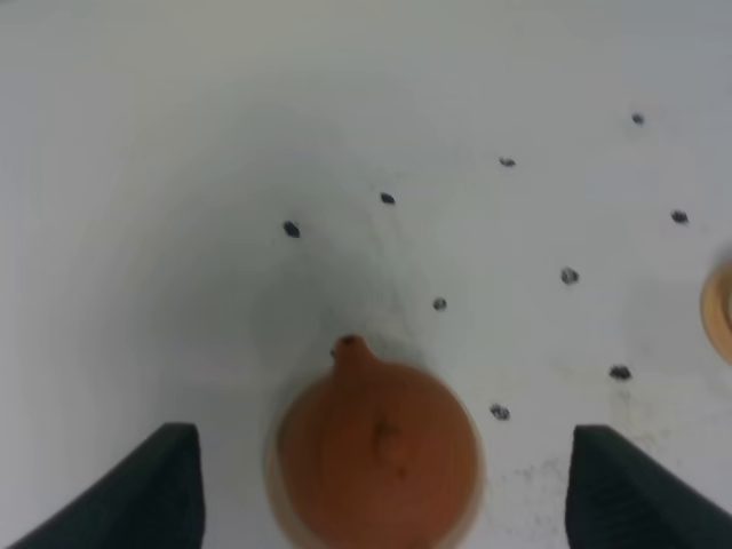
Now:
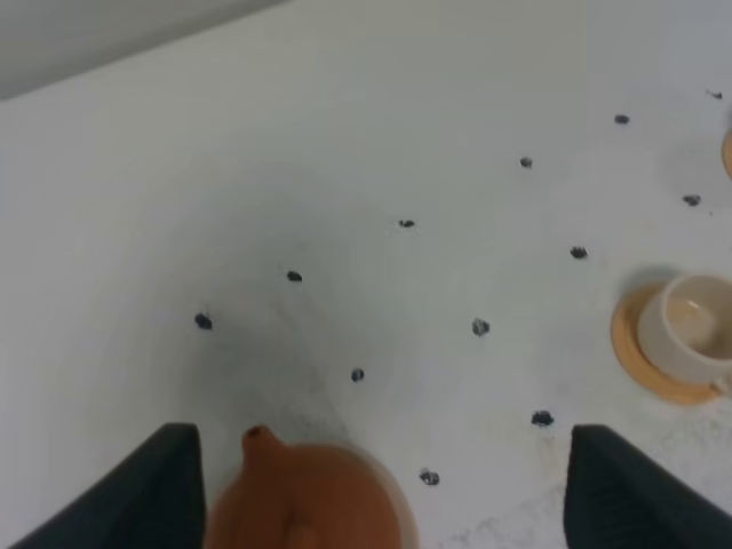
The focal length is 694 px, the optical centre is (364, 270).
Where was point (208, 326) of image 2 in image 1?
[296, 235]
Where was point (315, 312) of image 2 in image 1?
[404, 237]
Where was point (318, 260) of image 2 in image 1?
[413, 186]
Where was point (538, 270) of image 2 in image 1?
[634, 228]
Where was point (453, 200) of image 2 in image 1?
[557, 146]
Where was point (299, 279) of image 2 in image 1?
[392, 202]
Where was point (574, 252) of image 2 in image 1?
[675, 215]
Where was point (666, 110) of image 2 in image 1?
out of view
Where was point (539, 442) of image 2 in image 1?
[614, 395]
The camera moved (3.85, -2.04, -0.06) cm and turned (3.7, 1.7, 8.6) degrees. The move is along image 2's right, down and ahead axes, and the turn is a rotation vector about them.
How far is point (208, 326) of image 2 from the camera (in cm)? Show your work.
Same point in image 1: (296, 235)
Lens distortion: small
With the camera's turn undone = (296, 235) rotated by (-3.7, -1.7, -8.6) degrees = (274, 292)
Disparity in x = 274 - 208 = 66 px
Pixels from centre = 274 - 364 = -90 px
Depth = (focal length · move right - pixels from centre · move ahead) / disparity = (694 · 3.85 - (-90) · (-0.06)) / 66 = (2671.9 - 5.4) / 66 = 2666.5 / 66 = 40.4 cm
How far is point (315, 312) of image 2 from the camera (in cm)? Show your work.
Same point in image 1: (404, 237)
Lens distortion: small
With the camera's turn undone = (404, 237) rotated by (-3.7, -1.7, -8.6) degrees = (381, 278)
Disparity in x = 381 - 315 = 66 px
Pixels from centre = 381 - 364 = 17 px
Depth = (focal length · move right - pixels from centre · move ahead) / disparity = (694 · 3.85 - 17 · (-0.06)) / 66 = (2671.9 - (-1.02)) / 66 = 2672.92 / 66 = 40.5 cm
